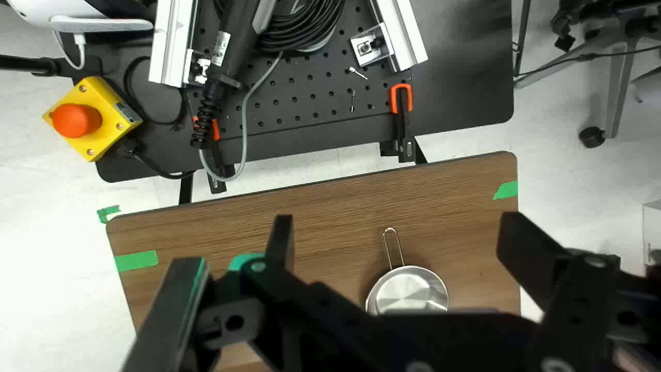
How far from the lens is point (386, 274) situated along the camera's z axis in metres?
0.599

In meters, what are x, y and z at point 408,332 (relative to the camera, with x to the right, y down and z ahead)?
(0.017, 0.032, 0.083)

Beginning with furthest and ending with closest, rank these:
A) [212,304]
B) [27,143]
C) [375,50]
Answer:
[27,143], [375,50], [212,304]

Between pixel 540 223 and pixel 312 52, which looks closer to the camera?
pixel 312 52

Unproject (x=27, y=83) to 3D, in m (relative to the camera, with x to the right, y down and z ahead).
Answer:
(-0.887, -0.301, 1.105)

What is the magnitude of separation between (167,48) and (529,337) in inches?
18.64

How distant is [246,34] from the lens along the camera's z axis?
43.5 centimetres

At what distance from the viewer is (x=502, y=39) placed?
0.526m

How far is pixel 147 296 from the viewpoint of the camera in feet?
1.887

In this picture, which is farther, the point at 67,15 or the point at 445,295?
the point at 445,295

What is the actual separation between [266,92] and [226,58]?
78mm

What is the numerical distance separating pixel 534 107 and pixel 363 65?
104.7cm

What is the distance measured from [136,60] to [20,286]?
121.3 centimetres

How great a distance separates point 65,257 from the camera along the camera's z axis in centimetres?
125.3

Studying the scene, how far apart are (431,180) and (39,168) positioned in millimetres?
1207

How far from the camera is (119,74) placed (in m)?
0.486

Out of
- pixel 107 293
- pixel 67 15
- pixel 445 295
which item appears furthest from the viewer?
pixel 107 293

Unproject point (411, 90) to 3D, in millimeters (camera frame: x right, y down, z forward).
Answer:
(108, -130, 512)

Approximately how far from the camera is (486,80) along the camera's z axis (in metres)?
0.537

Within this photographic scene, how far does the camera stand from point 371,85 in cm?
51.2

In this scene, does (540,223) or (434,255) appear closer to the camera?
(434,255)

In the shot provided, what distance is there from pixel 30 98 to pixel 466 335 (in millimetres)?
1408

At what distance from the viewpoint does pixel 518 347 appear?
84mm
